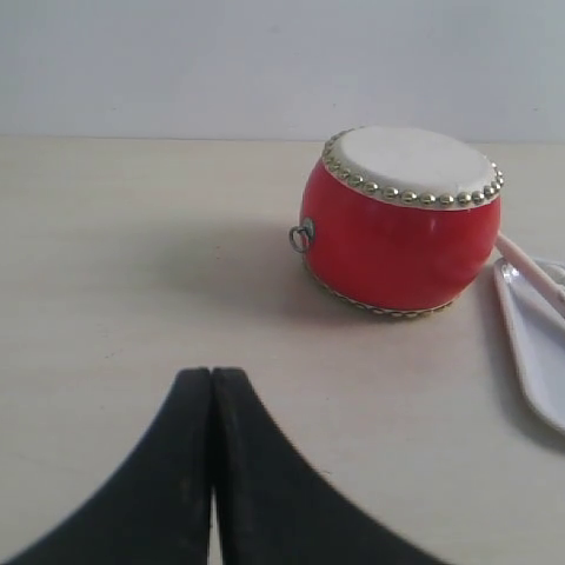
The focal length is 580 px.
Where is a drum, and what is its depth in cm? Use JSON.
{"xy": [401, 223], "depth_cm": 37.5}
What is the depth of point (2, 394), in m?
0.347
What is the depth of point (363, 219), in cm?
38.6
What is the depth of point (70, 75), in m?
0.630
